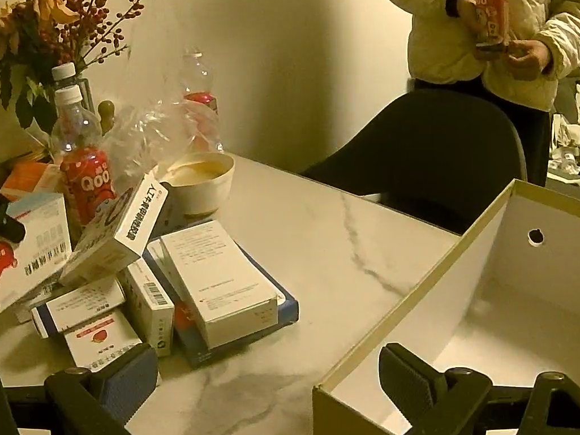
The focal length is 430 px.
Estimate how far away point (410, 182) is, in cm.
81.3
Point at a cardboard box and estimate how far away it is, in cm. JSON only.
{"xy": [115, 239], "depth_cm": 32.4}
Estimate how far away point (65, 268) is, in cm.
35.1
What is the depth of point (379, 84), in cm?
116.8
